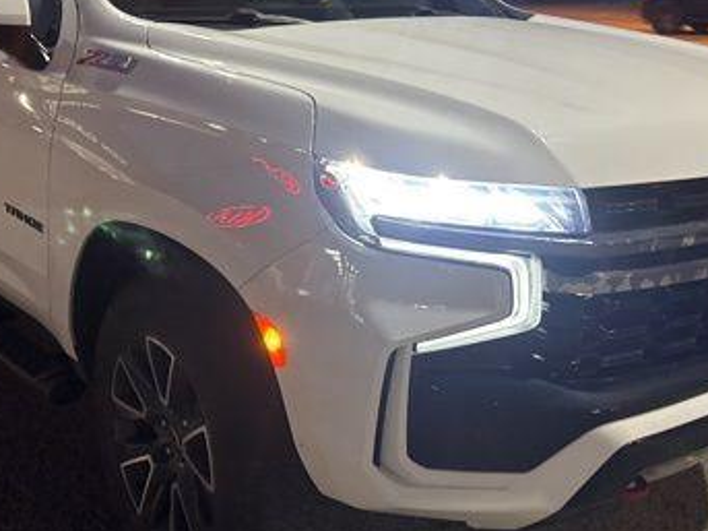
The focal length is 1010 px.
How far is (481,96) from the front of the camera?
2210 mm

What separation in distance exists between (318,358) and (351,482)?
27cm

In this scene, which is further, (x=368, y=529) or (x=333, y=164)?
(x=368, y=529)

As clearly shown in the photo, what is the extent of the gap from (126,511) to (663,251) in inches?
61.5

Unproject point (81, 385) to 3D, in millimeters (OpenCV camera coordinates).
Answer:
(-838, 369, 3068)

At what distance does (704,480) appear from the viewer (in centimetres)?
343

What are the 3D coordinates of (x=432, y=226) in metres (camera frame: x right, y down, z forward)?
(0.15, -0.08, 2.01)

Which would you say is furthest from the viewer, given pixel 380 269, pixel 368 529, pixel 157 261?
pixel 368 529

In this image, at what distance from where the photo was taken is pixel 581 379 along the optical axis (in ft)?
6.91

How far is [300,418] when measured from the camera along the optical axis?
2.12 m

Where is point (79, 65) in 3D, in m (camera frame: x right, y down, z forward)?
(-0.76, -0.55, 2.71)

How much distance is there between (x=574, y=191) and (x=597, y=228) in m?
0.09

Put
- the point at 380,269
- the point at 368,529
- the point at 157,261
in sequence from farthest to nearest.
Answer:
the point at 368,529 → the point at 157,261 → the point at 380,269

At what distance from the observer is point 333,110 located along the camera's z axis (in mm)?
2121

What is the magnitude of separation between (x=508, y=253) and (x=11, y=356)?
178 cm

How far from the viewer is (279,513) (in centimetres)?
231

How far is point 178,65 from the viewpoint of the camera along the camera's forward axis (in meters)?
2.45

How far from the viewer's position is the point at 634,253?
6.87 ft

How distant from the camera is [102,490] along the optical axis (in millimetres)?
3193

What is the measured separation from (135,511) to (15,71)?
132 cm

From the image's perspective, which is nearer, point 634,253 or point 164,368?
point 634,253

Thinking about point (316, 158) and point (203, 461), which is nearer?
point (316, 158)

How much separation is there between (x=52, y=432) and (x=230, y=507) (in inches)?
58.2
